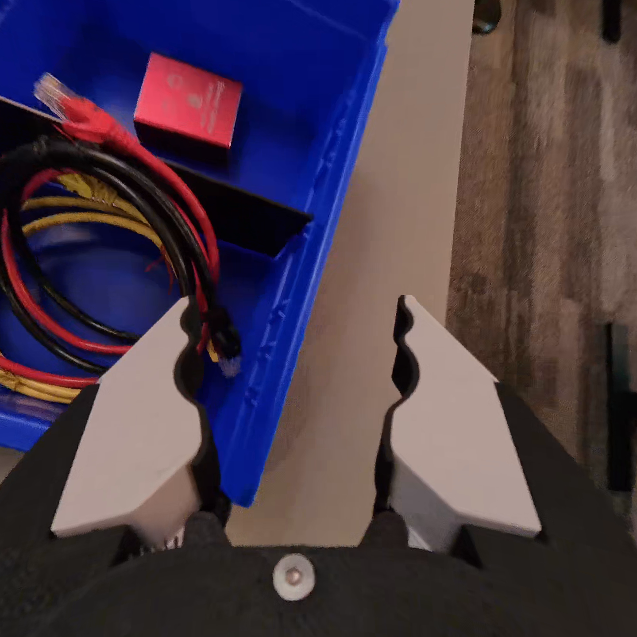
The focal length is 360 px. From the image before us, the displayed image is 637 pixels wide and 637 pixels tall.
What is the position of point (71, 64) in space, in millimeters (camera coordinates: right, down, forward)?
(-174, -178, 247)

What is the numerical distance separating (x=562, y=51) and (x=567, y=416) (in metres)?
1.45

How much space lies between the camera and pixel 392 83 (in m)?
0.34

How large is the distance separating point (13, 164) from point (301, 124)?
0.21 m

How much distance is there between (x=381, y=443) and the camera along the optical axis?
7.8cm

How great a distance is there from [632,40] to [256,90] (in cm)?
224.9

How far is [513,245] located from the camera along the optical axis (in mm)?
1269

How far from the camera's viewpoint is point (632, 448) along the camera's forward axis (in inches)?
50.39

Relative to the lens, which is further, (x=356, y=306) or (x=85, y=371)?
(x=356, y=306)

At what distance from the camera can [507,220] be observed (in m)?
1.28

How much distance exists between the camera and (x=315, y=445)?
253 mm

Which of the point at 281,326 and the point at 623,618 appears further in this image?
the point at 281,326

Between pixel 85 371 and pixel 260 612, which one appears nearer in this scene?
pixel 260 612

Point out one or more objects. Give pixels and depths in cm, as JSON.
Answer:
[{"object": "blue bin", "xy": [338, 190], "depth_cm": 17.6}, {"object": "black divider", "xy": [241, 204], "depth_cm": 19.9}, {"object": "red switch", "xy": [191, 103], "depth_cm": 24.4}]

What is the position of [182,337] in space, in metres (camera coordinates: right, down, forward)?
(-0.040, 0.006, 0.101)

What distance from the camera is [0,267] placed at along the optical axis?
18.0cm

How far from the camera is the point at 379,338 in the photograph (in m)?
0.28

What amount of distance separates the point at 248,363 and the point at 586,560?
0.18 metres
